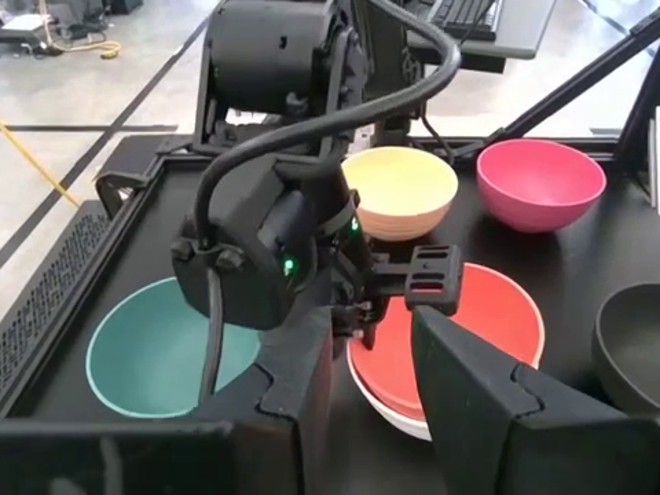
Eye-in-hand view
[request] Not the pixel distance, the real one: how far is the spot at pixel 143,393 from the white plastic bowl at 387,411? Roughly is fine.
[reply] 0.22 m
[request] Do you think the white plastic bowl at 387,411 or the spot at pixel 323,392 is closer to the camera?
[reply] The spot at pixel 323,392
[request] How far is the spot at pixel 553,110 from where the picture was taken? Roughly is fine.
[reply] 0.63 m
[request] Which object has the greater depth, the spot at pixel 414,183 or the spot at pixel 143,393?
[reply] The spot at pixel 414,183
[request] Please report the distance between the lens and the spot at pixel 308,184. Roughly is fine.
[reply] 0.25 m
[request] The spot at pixel 198,43 — depth? Roughly is fine.
[reply] 3.73 m
[request] Camera-to-spot at pixel 135,113 range? Roughly is fine.
[reply] 2.83 m
[request] How far is the spot at pixel 308,184 to the spot at pixel 553,110? Roughly is fine.
[reply] 0.53 m
